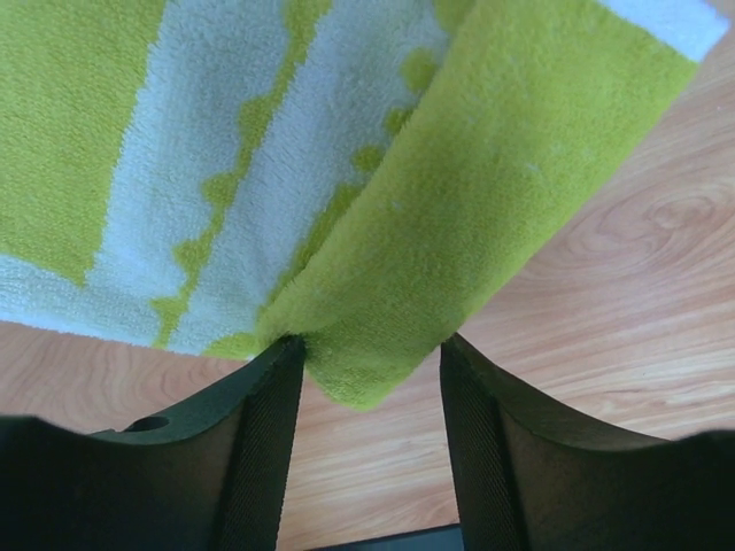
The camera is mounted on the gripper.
Q: Is the towel located at (236, 175) on the gripper's line, within 4 cm?
A: No.
Q: How far does the hand need to go straight ahead to be even with the towel located at (236, 175)? Tell me briefly.
A: 0.5 cm.
